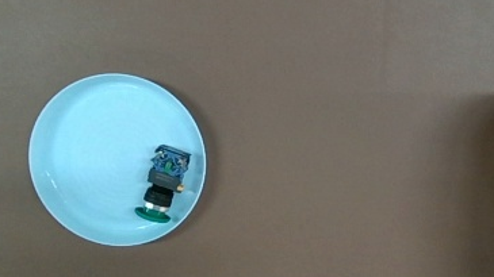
- object width the blue plate (metres): 0.187
- the blue switch distance to camera (metres): 0.546
- sensor-to-blue plate distance (metres): 0.567
